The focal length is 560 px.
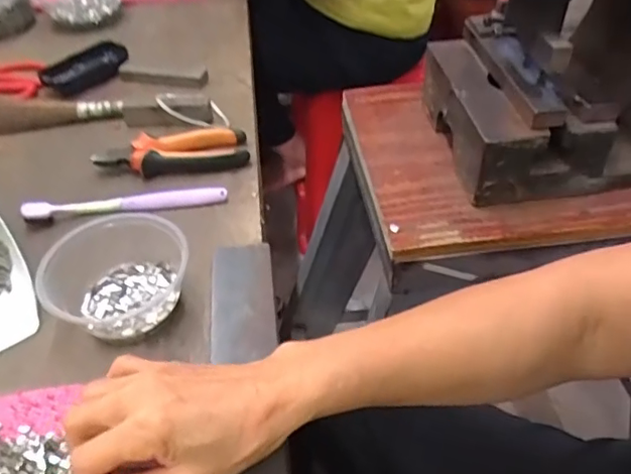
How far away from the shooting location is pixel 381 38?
114.4 centimetres

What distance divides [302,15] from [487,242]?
0.796 metres

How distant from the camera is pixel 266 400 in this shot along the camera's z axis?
31.0 centimetres

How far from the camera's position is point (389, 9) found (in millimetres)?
1082

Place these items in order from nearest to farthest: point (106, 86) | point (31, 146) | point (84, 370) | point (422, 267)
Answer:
point (84, 370), point (422, 267), point (31, 146), point (106, 86)

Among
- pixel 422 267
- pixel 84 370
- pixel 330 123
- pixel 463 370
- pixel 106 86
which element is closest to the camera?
pixel 463 370

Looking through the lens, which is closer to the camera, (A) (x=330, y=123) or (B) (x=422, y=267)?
(B) (x=422, y=267)

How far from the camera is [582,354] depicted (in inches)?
13.83

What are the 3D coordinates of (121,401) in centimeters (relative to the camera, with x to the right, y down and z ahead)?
(-10.7, 9.1, 30.9)

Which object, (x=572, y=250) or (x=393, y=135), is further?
(x=393, y=135)

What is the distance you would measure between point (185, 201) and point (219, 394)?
263 millimetres

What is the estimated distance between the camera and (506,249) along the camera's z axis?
0.548 m

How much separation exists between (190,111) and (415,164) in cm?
25.9

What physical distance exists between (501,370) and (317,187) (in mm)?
1023

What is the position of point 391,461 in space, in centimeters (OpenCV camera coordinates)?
(7.4, 21.7, 54.5)

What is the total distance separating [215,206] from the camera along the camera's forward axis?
1.747 feet

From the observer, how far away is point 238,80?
69.9cm

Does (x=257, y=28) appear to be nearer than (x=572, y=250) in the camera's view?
No

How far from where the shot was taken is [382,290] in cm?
61.0

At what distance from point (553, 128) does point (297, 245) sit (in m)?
1.012

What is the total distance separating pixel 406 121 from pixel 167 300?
388 mm

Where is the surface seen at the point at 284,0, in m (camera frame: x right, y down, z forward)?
(-0.062, -0.480, 1.144)

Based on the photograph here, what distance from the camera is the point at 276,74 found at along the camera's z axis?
1.341 m
